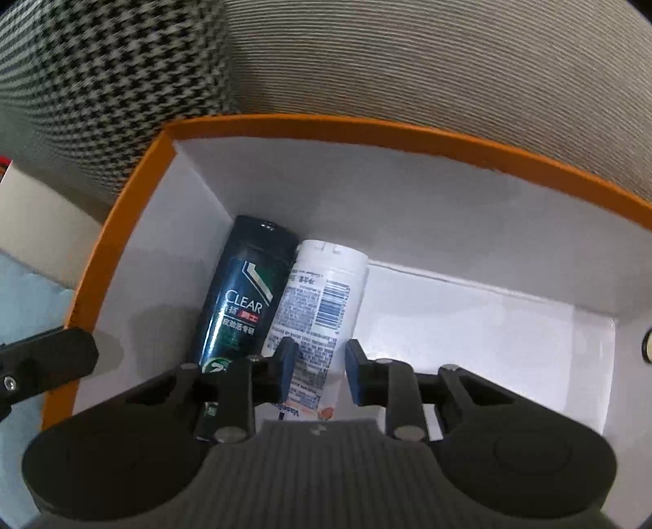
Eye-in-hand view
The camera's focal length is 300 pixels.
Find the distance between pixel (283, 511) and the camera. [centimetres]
The depth is 4 centimetres.
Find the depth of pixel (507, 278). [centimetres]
Looks like 17 centimetres.
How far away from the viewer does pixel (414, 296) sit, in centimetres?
It's 19 centimetres away.
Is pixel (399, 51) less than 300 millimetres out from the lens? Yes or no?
Yes.
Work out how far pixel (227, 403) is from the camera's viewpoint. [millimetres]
Its depth is about 68 millimetres.
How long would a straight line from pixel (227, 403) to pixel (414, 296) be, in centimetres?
Estimated: 15 centimetres.
